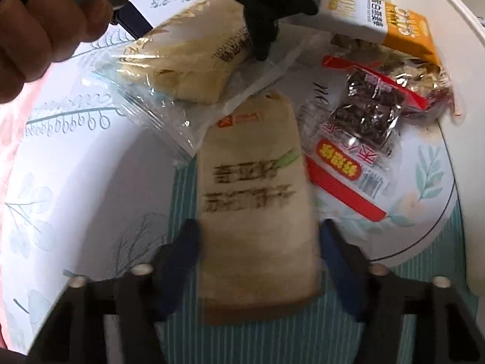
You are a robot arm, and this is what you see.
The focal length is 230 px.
**Question:** Find the true width of the beige cracker pack.
**Answer:** Around 61 mm

